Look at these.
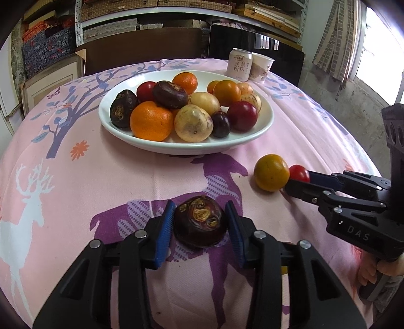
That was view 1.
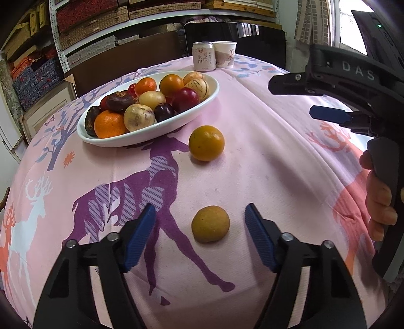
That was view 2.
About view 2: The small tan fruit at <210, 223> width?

1 inch

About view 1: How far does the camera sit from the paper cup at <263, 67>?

14 inches

